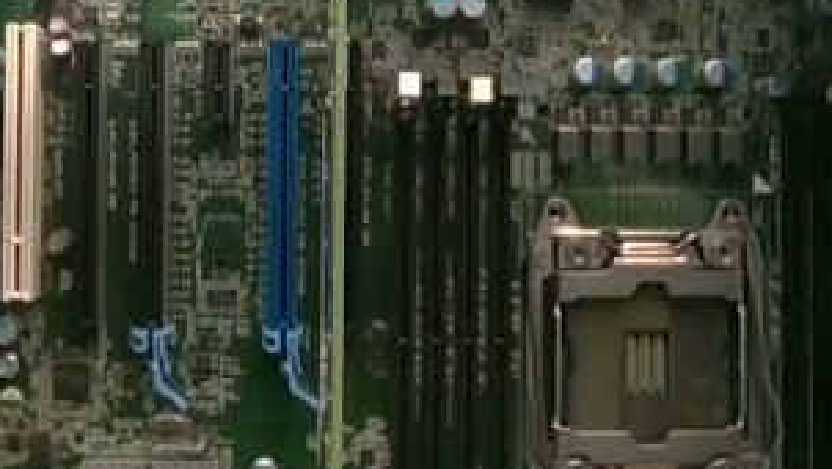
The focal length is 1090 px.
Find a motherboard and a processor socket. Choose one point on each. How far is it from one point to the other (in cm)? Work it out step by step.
Motherboard: at (508, 224), depth ≈ 34.7 cm
Processor socket: at (643, 382), depth ≈ 34.5 cm
Offset across the image ≈ 6.6 cm
Depth offset = 34.7 - 34.5 = 0.2 cm
Distance = sqrt(offset across the image^2 + depth offset^2) = sqrt(6.6^2 + 0.2^2) = 6.6 cm
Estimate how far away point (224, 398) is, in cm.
34.7
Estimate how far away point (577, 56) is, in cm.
35.1
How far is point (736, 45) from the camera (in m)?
0.35
